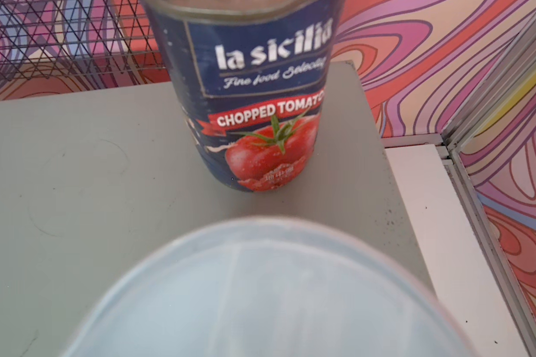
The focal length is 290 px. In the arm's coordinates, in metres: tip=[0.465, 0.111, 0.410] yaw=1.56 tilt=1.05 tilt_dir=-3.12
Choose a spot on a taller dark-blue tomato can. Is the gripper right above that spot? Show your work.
Taller dark-blue tomato can: pixel (247, 74)
Where the gripper would land: (259, 328)
Gap right in the picture ≈ 0.001 m
Gap up in the picture ≈ 0.061 m
Picture right, in the arm's axes = (cos(yaw), sin(yaw)) = (cos(1.56), sin(1.56)) = (0.011, 1.000)
Picture up, in the arm's axes = (-sin(yaw), cos(yaw)) = (-1.000, 0.011)
Move = gap right × picture right + gap up × picture up = 0.001 × (0.011, 1.000) + 0.061 × (-1.000, 0.011) = (-0.061, 0.002) m
New position = tip + move = (0.465, 0.111) + (-0.061, 0.002) = (0.404, 0.113) m
Distance to move = √((-0.061)² + 0.002²) = 0.061 m
Lined up (within 0.02 m)? 0.061 ≥ 0.02, so no
